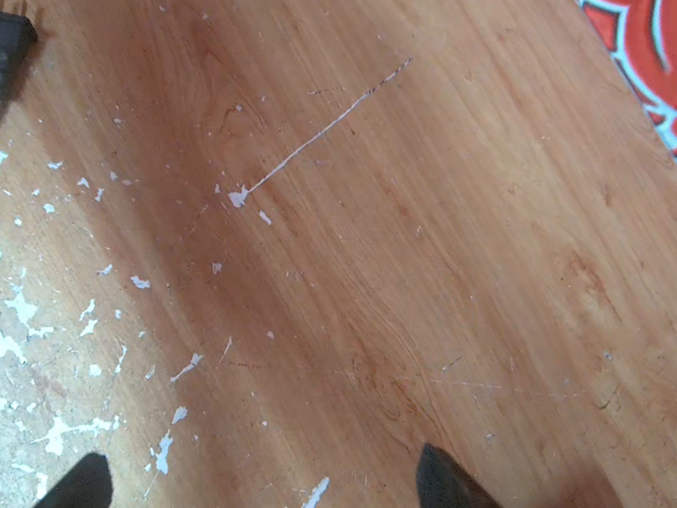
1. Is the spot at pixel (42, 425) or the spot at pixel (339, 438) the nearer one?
the spot at pixel (42, 425)
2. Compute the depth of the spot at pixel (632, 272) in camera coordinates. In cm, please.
36.1 cm
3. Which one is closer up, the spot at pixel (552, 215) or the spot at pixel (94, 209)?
the spot at pixel (94, 209)
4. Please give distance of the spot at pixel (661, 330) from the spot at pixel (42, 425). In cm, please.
44.3 cm
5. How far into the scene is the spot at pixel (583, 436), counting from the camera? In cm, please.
31.2 cm
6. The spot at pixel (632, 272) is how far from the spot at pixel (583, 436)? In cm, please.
13.3 cm
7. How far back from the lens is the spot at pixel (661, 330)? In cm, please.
36.1 cm
